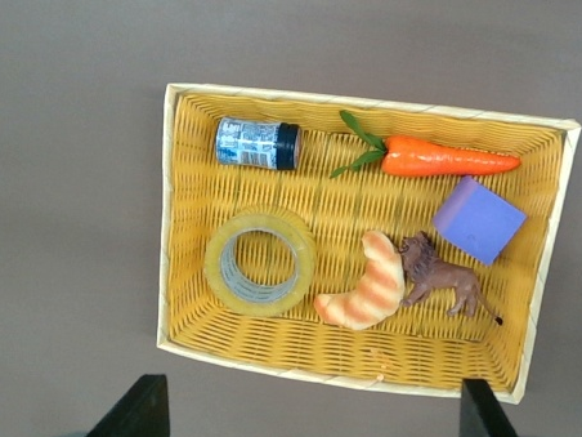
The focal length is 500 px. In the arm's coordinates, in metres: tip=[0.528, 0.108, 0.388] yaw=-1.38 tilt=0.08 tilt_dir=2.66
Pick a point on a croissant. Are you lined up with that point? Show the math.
Croissant: at (358, 308)
Where the gripper would land: (356, 199)
Offset right in the picture: about 0.002 m
Offset up in the picture: about -0.112 m
Picture right, in the arm's axes = (cos(yaw), sin(yaw)) = (cos(-1.38), sin(-1.38)) = (0.190, -0.982)
Picture up, in the arm's axes = (-sin(yaw), cos(yaw)) = (0.982, 0.190)
Move = offset right * picture right + offset up * picture up = 0.002 * (0.190, -0.982) + (-0.112) * (0.982, 0.190) = (-0.110, -0.023) m
Goal = tip + move = (0.528, 0.108) + (-0.110, -0.023) = (0.418, 0.085) m
Distance to move = sqrt((-0.110)^2 + (-0.023)^2) = 0.112 m
Lined up (within 0.02 m)? 0.112 >= 0.02, so no
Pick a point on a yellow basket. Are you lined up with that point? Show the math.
Yellow basket: at (419, 353)
Where the gripper would land: (356, 199)
Offset right in the picture: about 0.068 m
Offset up in the picture: about -0.169 m
Picture right, in the arm's axes = (cos(yaw), sin(yaw)) = (cos(-1.38), sin(-1.38)) = (0.190, -0.982)
Picture up, in the arm's axes = (-sin(yaw), cos(yaw)) = (0.982, 0.190)
Move = offset right * picture right + offset up * picture up = 0.068 * (0.190, -0.982) + (-0.169) * (0.982, 0.190) = (-0.153, -0.099) m
Goal = tip + move = (0.528, 0.108) + (-0.153, -0.099) = (0.375, 0.009) m
Distance to move = sqrt((-0.153)^2 + (-0.099)^2) = 0.182 m
Lined up (within 0.02 m)? 0.182 >= 0.02, so no
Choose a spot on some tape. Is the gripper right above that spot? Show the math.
Tape: at (247, 297)
Where the gripper would land: (356, 199)
Offset right in the picture: about -0.114 m
Offset up in the picture: about -0.097 m
Picture right, in the arm's axes = (cos(yaw), sin(yaw)) = (cos(-1.38), sin(-1.38)) = (0.190, -0.982)
Picture up, in the arm's axes = (-sin(yaw), cos(yaw)) = (0.982, 0.190)
Move = offset right * picture right + offset up * picture up = -0.114 * (0.190, -0.982) + (-0.097) * (0.982, 0.190) = (-0.117, 0.094) m
Goal = tip + move = (0.528, 0.108) + (-0.117, 0.094) = (0.411, 0.202) m
Distance to move = sqrt((-0.117)^2 + 0.094^2) = 0.150 m
Lined up (within 0.02 m)? 0.150 >= 0.02, so no
